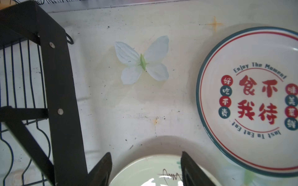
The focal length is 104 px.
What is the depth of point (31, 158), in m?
0.105
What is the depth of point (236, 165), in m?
0.163
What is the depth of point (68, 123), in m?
0.149
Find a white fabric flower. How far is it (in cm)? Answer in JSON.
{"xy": [141, 61], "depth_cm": 19.6}
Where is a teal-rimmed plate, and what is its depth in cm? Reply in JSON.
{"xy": [251, 99], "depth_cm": 16.7}
